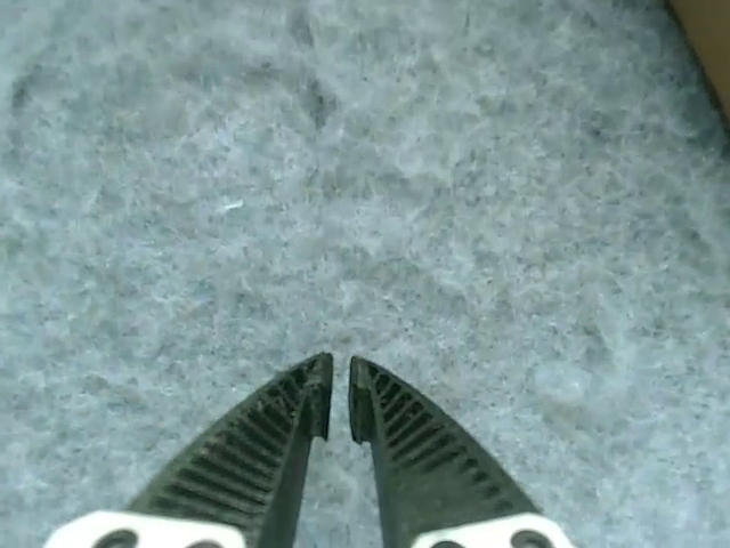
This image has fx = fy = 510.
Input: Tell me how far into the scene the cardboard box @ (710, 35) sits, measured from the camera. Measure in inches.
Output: 5.5 in from the camera.
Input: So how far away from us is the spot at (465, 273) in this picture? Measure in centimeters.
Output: I'd say 14.1 cm.
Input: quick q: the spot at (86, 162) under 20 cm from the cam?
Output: yes
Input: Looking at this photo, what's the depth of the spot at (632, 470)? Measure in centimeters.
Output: That's 13.5 cm.
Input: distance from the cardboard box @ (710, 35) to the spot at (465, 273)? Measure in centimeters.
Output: ~9.2 cm
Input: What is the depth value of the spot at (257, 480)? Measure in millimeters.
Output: About 87 mm.
